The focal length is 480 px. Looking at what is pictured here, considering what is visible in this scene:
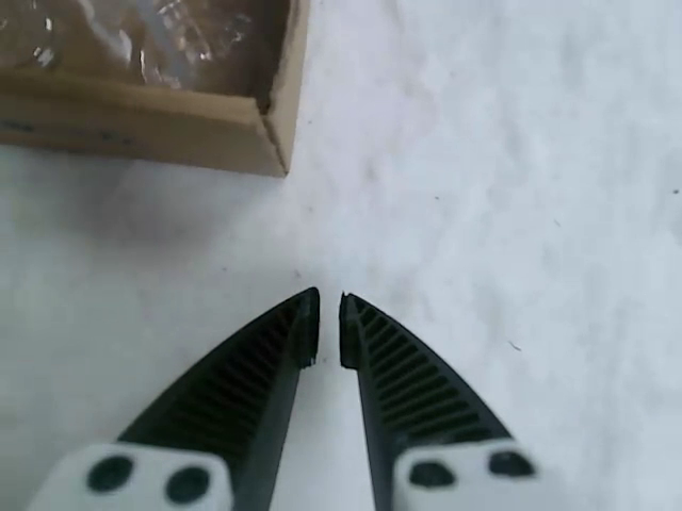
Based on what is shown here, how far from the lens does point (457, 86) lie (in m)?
0.17

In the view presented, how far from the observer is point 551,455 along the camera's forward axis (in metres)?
0.16

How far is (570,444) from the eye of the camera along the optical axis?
164 mm

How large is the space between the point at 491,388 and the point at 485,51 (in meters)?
0.12

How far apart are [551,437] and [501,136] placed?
4.18 inches

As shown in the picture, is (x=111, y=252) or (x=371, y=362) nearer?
(x=371, y=362)

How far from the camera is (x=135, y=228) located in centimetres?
16.2

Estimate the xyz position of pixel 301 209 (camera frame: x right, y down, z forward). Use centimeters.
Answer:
(-1.8, -1.6, 16.6)

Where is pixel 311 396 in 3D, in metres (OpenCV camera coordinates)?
(-0.014, 0.047, 0.162)

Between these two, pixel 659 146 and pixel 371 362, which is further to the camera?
pixel 659 146

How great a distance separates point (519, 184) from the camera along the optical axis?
173 millimetres

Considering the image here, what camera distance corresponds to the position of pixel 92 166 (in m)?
0.16

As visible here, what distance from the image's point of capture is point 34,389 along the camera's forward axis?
15.5 cm

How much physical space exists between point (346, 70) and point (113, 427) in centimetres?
14.3

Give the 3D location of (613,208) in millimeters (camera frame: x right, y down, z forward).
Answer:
(94, -17, 174)

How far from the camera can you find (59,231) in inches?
6.30

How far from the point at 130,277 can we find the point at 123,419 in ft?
0.15

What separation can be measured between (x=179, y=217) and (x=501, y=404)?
0.13m

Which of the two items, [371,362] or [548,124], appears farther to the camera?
[548,124]

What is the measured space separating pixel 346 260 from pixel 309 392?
0.05 m

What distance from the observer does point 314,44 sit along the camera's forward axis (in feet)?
0.56
